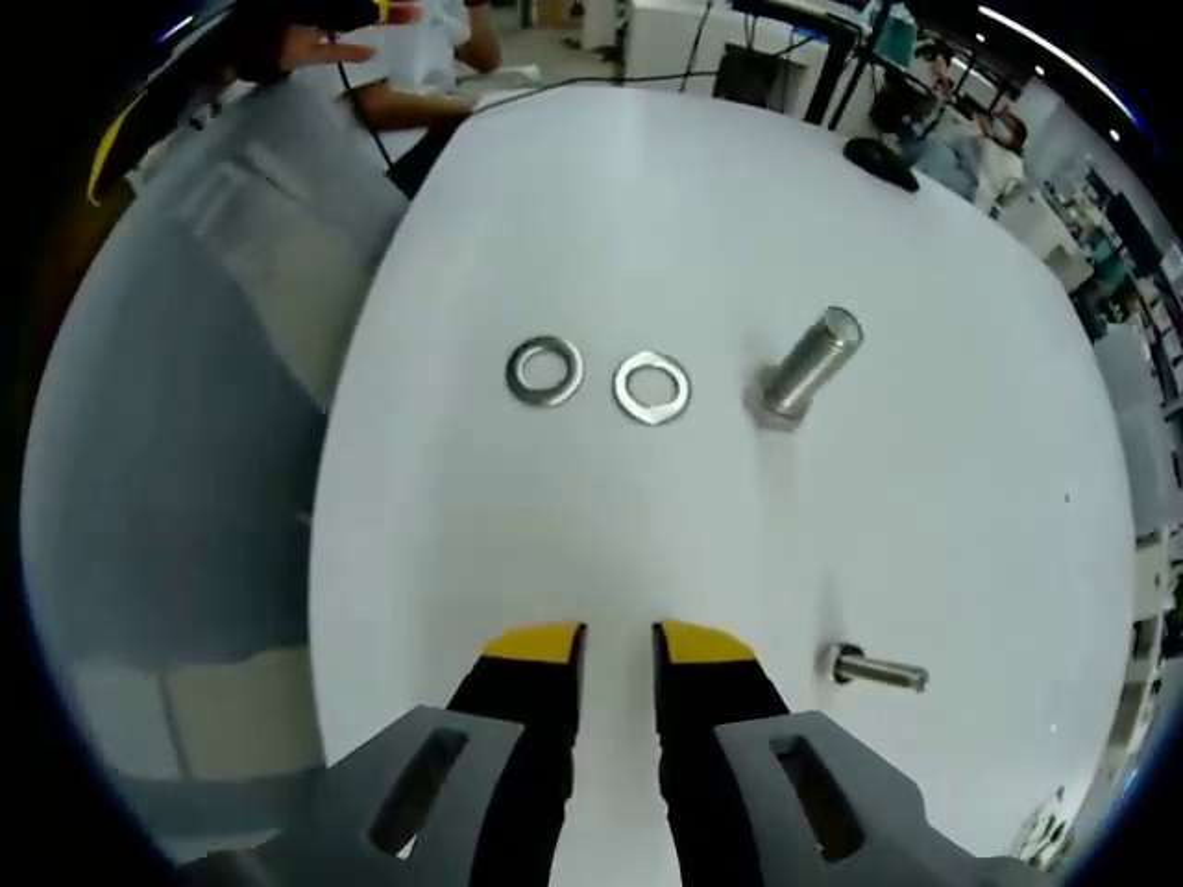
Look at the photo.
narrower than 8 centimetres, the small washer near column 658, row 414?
Yep
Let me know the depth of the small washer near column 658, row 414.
16.8 centimetres
